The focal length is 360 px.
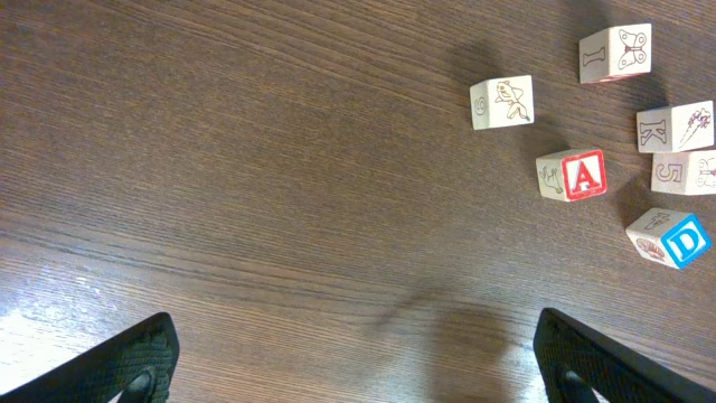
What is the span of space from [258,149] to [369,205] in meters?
0.087

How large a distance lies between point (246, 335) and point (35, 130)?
19.9 cm

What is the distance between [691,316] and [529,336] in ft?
0.465

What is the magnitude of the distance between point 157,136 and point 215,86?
5.2cm

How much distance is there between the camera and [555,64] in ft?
0.860

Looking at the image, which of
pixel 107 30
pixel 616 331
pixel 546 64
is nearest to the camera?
pixel 107 30

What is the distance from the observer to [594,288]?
0.947ft

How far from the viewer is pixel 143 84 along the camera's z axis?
9.45 inches

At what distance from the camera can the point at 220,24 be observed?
0.239m

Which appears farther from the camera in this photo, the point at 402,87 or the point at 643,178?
the point at 643,178

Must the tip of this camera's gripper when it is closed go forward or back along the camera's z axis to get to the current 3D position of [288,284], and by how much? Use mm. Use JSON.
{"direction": "forward", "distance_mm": 171}

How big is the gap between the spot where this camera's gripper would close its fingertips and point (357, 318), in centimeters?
18.7

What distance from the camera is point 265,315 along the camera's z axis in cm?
26.8

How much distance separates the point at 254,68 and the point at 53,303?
21.7 cm

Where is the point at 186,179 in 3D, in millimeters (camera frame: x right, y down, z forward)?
(-119, -16, 250)

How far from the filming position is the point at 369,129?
10.11 inches

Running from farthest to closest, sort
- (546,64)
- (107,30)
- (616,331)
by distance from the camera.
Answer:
1. (616,331)
2. (546,64)
3. (107,30)

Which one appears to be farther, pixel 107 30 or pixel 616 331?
pixel 616 331

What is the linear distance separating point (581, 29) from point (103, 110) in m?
0.338

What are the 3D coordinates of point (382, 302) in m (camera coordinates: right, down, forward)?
(0.017, 0.076, 0.275)

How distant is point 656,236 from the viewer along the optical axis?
259mm

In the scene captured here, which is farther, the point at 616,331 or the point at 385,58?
the point at 616,331

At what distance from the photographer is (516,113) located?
0.233m

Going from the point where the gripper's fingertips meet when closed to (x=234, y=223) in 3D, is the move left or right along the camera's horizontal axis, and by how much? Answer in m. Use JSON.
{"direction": "left", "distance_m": 0.087}

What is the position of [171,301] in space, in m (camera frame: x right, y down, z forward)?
(-0.135, 0.071, 0.261)

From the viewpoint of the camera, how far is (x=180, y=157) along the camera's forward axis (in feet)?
0.814

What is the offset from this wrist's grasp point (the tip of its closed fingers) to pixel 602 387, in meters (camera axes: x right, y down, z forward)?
(0.048, 0.002, -0.026)
